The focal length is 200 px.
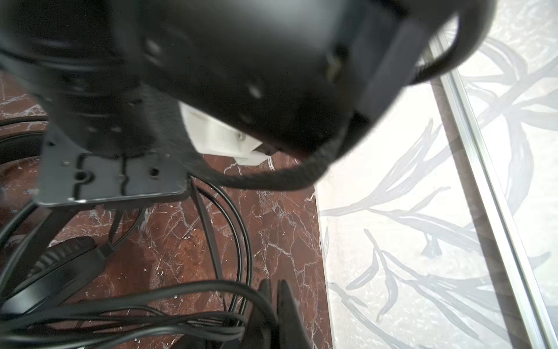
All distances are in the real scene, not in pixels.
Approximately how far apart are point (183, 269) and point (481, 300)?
56.6cm

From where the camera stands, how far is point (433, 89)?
483 millimetres

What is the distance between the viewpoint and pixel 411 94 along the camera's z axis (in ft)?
1.70

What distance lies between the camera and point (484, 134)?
408mm

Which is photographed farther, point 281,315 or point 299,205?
point 299,205

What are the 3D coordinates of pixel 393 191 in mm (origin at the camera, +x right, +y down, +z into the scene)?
(322, 38, 518)

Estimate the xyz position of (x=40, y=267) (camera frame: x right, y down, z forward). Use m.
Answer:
(-0.209, 0.078, 0.177)

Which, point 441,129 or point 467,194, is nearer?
point 467,194

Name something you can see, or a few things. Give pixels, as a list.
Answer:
- thin black cable (169, 290)

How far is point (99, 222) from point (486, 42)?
31.55 inches

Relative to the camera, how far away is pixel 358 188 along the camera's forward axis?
0.59 m

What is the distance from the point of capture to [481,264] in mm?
386

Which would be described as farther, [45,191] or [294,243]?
[294,243]

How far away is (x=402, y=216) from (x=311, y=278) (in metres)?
0.28

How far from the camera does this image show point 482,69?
42.3 centimetres

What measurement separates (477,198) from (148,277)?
63.2 centimetres

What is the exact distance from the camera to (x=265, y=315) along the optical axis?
6.9 centimetres

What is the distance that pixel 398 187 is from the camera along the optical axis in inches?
20.17
